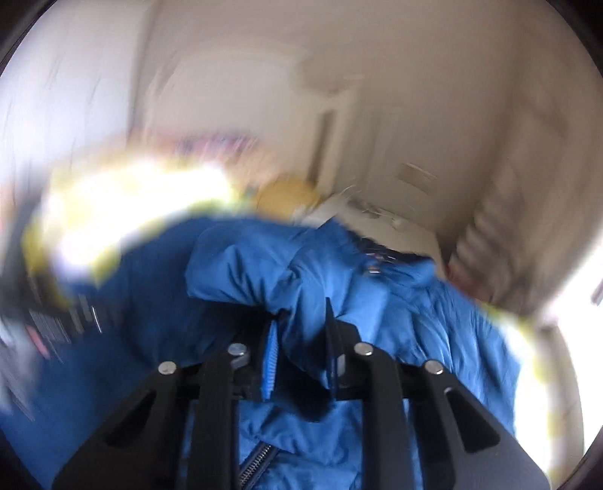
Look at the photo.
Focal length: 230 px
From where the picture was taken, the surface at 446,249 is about 0.850 m away.
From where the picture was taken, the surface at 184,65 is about 1.001 m away.
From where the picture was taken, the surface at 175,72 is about 1.045 m away.
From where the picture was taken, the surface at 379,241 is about 0.750 m away.
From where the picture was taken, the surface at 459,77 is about 0.609 m away.
